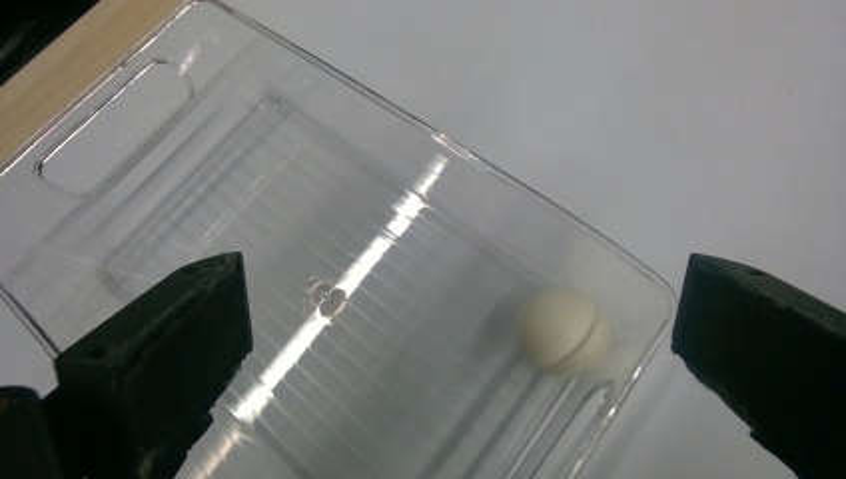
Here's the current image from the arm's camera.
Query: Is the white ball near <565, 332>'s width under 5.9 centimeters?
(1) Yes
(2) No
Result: (1)
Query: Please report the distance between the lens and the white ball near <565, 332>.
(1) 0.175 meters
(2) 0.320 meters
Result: (1)
